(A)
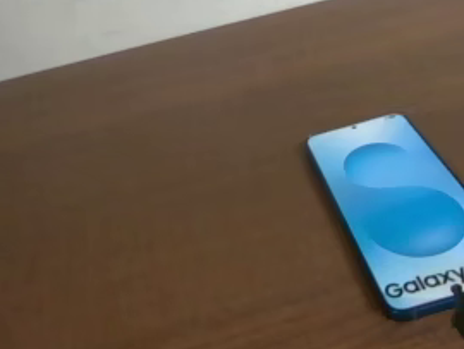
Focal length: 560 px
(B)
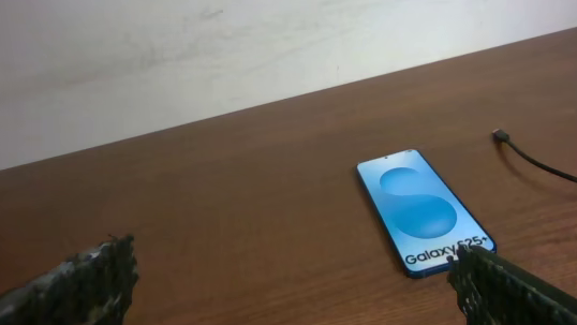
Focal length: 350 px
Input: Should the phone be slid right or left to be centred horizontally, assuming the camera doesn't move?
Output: Left.
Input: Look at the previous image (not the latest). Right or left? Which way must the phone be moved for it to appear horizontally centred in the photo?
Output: Left.
